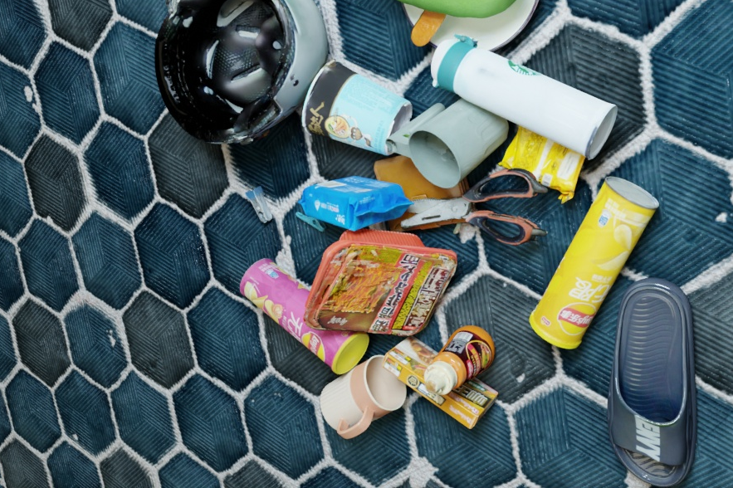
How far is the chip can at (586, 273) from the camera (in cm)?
93.2
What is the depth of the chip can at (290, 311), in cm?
113.9
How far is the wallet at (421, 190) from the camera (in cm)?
104.4
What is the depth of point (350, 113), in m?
0.969
